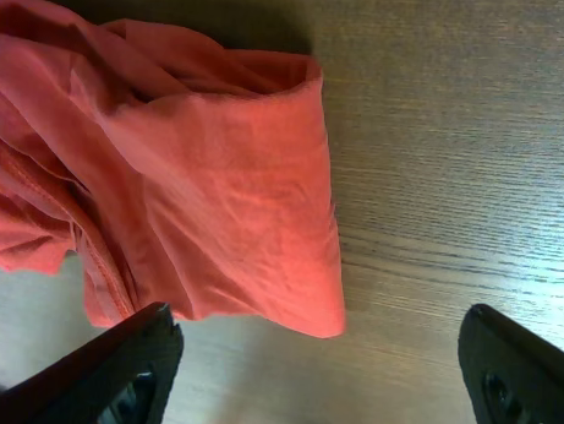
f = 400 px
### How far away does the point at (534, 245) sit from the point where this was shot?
19.8 cm.

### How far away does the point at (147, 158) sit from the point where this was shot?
19.6 cm.

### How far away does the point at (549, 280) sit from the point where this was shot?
20.5 cm.

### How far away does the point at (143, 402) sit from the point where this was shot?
8.6 cm.

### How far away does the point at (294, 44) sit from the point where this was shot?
19.2 cm.

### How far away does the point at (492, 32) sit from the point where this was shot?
15.8 cm.

